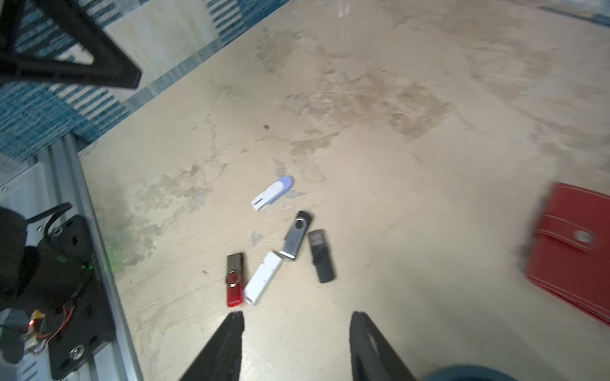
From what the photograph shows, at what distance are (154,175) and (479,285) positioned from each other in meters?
0.450

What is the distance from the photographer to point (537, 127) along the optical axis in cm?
29.2

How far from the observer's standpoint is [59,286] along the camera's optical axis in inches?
10.43

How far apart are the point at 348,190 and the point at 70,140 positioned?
1.783 feet

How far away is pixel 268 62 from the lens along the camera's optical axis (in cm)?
45.2

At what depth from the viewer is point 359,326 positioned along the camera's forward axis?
85mm

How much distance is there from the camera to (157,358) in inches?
9.76

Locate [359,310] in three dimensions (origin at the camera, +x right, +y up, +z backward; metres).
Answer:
(0.055, -0.114, -0.237)

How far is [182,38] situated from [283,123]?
1.095ft

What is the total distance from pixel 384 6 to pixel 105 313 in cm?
64.5

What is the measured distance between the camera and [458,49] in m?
0.375

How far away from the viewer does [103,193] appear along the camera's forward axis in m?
0.371

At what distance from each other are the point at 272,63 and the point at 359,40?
0.164 m

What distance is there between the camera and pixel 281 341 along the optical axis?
0.773 feet

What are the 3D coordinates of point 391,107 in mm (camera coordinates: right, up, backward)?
(125, 112, -347)

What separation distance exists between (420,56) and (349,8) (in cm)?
20.1

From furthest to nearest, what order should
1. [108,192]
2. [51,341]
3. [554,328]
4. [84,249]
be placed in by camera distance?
[108,192] → [84,249] → [51,341] → [554,328]

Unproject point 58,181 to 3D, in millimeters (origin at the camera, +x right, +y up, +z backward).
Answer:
(-435, 14, -394)

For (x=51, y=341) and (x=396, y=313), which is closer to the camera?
(x=396, y=313)

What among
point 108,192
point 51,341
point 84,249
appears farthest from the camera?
point 108,192

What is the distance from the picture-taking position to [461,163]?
0.289m

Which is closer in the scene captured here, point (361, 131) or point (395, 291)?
point (395, 291)

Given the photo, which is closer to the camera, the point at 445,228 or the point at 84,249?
the point at 445,228
